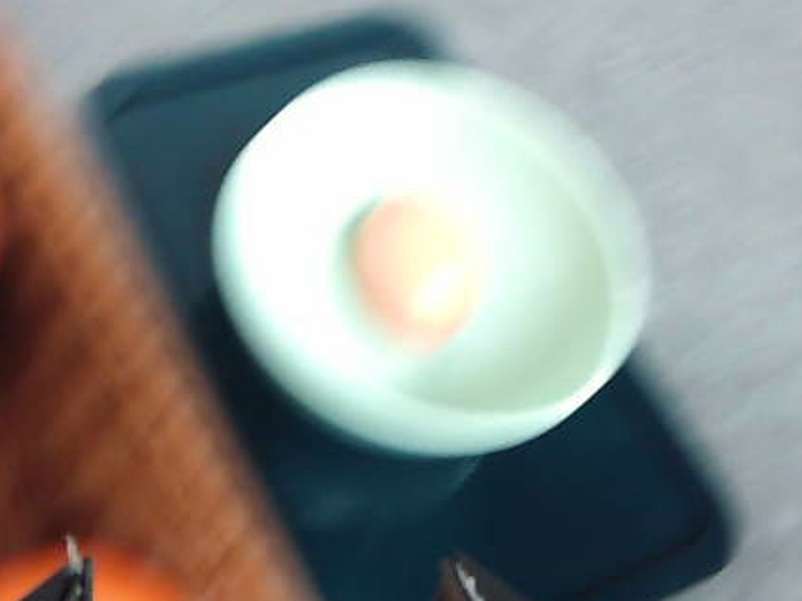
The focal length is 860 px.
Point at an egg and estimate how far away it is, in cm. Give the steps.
Location: (417, 253)
Opposite edges: (366, 215), (468, 317)
Apparent size = √((468 − 366)² + (317 − 215)²) = 144 px
Real size ≈ 5.6 cm
Distance from the camera = focal length × real size ÷ apparent size = 860 × 5.6 ÷ 144 = 33.4 cm
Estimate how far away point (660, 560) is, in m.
0.318
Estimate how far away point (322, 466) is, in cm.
30.8
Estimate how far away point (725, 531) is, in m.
0.325
